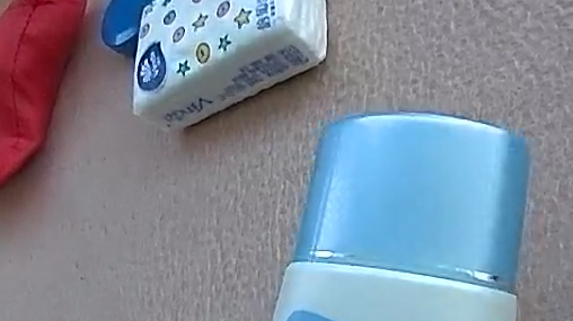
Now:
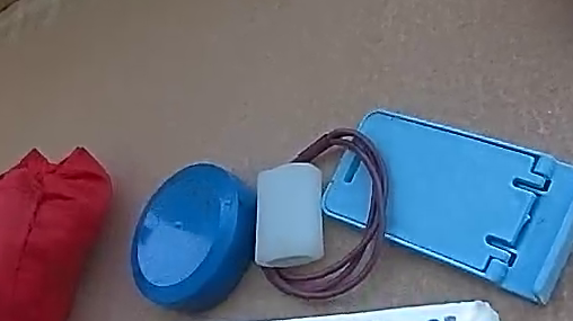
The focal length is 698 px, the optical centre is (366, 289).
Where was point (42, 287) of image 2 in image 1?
[35, 66]
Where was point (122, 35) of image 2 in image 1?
out of view
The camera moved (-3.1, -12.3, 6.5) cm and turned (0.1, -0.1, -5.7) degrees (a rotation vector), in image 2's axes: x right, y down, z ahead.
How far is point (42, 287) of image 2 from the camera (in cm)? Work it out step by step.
In image 1: (35, 66)
Lens distortion: too large to triangulate
Depth by eye ≈ 23.7 cm
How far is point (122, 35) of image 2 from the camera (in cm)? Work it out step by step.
In image 1: out of view, so can't triangulate
Depth by eye ≈ 31.7 cm
